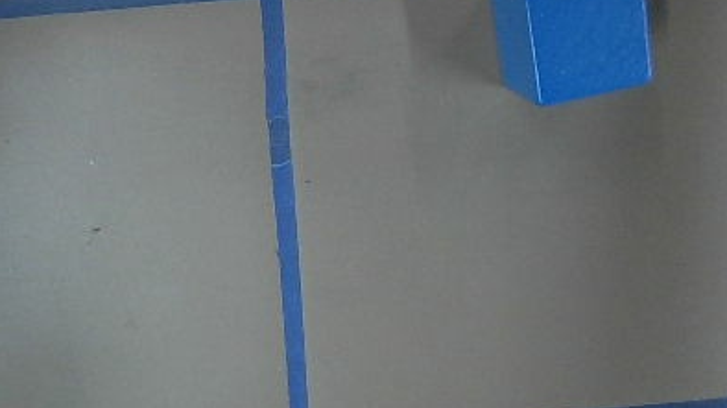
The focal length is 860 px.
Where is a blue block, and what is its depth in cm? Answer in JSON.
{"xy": [574, 28], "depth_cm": 34.9}
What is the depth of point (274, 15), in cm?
39.3
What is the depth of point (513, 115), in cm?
41.0
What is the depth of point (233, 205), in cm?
41.9
